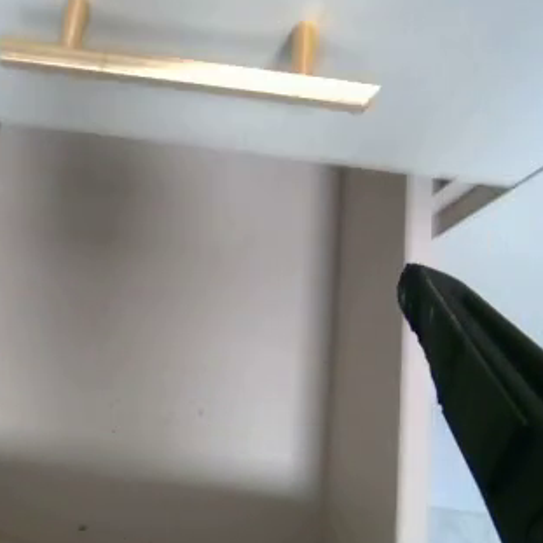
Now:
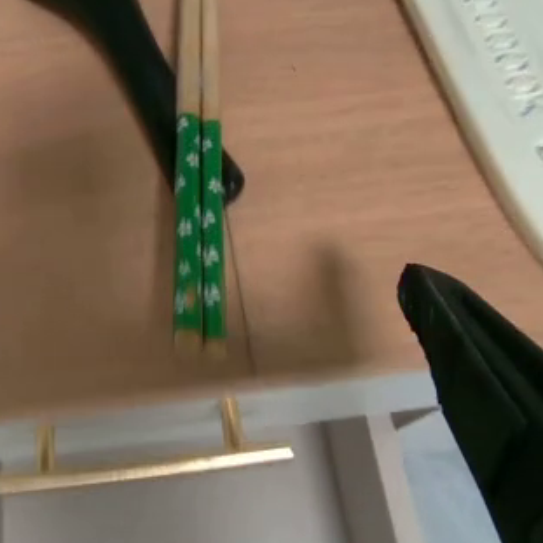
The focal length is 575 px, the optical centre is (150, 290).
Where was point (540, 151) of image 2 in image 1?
out of view
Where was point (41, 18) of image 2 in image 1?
out of view
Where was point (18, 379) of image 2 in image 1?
out of view
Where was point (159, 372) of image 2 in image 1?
out of view
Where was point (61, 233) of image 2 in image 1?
out of view
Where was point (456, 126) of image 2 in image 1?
out of view
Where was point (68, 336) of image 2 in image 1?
out of view
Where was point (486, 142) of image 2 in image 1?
out of view
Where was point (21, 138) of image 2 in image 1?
out of view
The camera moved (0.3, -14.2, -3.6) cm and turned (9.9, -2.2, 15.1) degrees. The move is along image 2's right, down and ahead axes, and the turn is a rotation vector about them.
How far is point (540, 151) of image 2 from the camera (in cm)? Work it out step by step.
In image 1: out of view, so can't triangulate
Depth ≈ 19.1 cm
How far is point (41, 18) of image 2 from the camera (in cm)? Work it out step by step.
In image 1: out of view, so can't triangulate
Depth ≈ 22.8 cm
